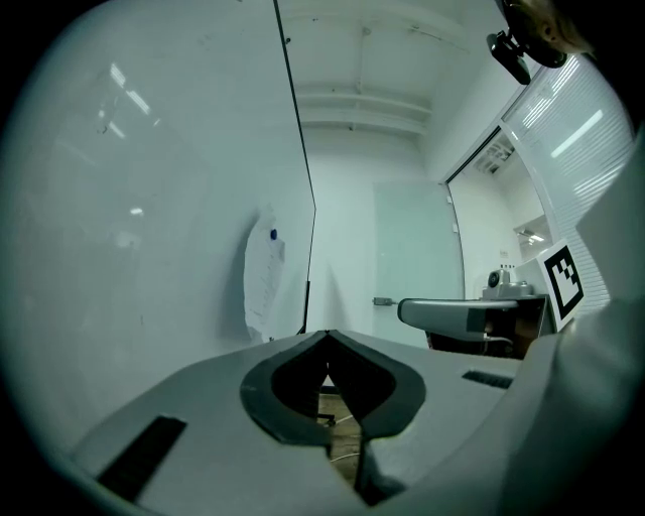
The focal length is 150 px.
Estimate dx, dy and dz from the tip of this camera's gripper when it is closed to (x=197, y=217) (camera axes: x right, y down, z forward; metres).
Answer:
(-0.163, -0.103, 0.043)

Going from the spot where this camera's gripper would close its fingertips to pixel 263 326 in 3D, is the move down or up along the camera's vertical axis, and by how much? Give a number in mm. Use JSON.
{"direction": "down", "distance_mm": 114}

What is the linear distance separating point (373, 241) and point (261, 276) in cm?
140.3

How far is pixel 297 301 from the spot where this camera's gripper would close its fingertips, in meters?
0.73

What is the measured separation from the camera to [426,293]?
1345 millimetres

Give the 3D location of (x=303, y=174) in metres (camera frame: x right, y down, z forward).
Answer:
(-0.096, -0.406, 0.692)

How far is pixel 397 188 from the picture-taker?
1621 mm

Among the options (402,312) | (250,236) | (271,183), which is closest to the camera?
(402,312)

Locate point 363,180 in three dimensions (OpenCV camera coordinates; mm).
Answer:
(490, -943, 1731)

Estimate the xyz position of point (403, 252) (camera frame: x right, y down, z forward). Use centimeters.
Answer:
(82.4, -4.9, 146.2)

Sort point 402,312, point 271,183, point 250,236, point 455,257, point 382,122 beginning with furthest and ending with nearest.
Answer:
point 382,122 > point 455,257 > point 271,183 > point 250,236 > point 402,312

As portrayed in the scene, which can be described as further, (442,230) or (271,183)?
(442,230)

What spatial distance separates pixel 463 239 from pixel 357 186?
1325mm

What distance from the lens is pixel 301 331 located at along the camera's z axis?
946mm

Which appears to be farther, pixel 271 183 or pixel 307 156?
pixel 307 156

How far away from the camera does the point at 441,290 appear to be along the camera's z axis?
1312 mm

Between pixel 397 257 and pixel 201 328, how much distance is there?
1596 millimetres

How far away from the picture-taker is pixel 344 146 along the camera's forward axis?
1.89m

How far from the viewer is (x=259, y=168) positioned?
0.29 meters

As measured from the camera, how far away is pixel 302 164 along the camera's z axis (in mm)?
641

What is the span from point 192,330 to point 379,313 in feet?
4.96

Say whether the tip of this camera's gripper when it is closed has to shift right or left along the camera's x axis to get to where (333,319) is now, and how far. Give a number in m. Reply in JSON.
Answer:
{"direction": "right", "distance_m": 0.085}

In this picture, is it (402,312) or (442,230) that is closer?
(402,312)

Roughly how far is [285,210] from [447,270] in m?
1.69

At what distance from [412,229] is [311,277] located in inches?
46.76

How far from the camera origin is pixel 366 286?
145.9cm

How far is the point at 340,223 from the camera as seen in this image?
162.4cm
